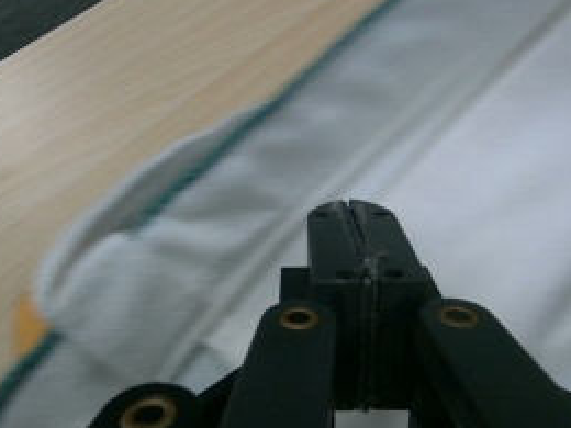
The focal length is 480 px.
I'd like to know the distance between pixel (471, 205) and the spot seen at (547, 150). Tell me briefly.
Estimated: 60 millimeters.
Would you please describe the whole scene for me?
A black gripper reaches in from the bottom of the picture over a white cloth with green edging. The cloth lies on a light wood-grain surface, and a dark area shows in the top left corner. The picture is somewhat blurry.
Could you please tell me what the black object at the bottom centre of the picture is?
It is a robot gripper with its two fingers closed together.
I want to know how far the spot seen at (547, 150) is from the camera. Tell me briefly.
Looks like 268 millimeters.
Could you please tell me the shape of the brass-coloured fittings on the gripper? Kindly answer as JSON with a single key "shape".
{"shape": "round"}
